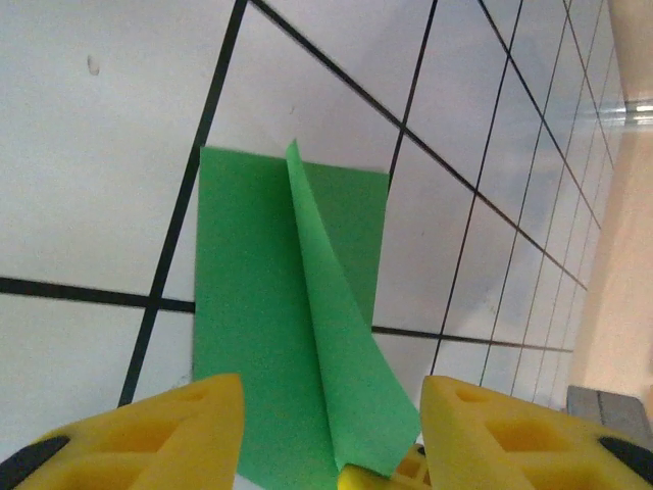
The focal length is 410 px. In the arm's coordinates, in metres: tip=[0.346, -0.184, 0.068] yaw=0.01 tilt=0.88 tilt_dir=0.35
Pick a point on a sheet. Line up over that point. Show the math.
Sheet: pixel (267, 307)
Going straight down, the gripper lands at: (197, 330)
Offset right in the picture ≈ 0.027 m
Offset up in the picture ≈ 0.002 m
Picture right, in the arm's axes = (cos(yaw), sin(yaw)) = (cos(0.01), sin(0.01)) = (1.000, 0.010)
Picture up, in the arm's axes = (-sin(yaw), cos(yaw)) = (-0.010, 1.000)
Move = offset right × picture right + offset up × picture up = 0.027 × (1.000, 0.010) + 0.002 × (-0.010, 1.000) = (0.027, 0.002) m
Target = tip + move = (0.346, -0.184) + (0.027, 0.002) = (0.373, -0.182) m
Distance to move = √(0.027² + 0.002²) = 0.027 m
Lined up before the move (within 0.02 m)? 0.027 ≥ 0.02, so no
